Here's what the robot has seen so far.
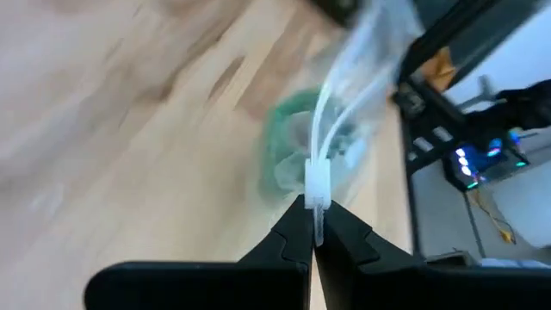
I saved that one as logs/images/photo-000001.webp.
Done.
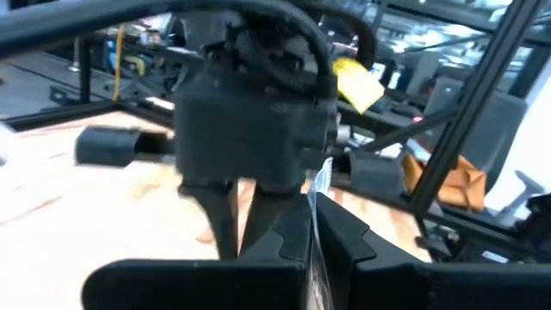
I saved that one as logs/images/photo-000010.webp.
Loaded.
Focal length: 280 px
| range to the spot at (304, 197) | 9.9 cm |
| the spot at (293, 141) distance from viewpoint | 10.2 cm |
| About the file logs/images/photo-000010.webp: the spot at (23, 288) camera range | 24.4 cm |
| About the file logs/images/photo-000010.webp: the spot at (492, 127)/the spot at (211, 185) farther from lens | the spot at (492, 127) |
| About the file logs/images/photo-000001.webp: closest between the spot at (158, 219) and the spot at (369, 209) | the spot at (158, 219) |
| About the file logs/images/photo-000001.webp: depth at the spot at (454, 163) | 233.4 cm |
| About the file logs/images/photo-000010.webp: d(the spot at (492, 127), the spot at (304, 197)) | 173.8 cm |
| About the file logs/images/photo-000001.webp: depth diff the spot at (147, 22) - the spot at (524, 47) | -197.3 cm |
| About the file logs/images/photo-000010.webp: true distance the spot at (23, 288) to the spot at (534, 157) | 318.3 cm |
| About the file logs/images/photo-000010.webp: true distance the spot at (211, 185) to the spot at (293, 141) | 6.9 cm |
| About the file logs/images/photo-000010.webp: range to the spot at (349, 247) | 6.4 cm |
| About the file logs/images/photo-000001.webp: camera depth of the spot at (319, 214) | 8.5 cm |
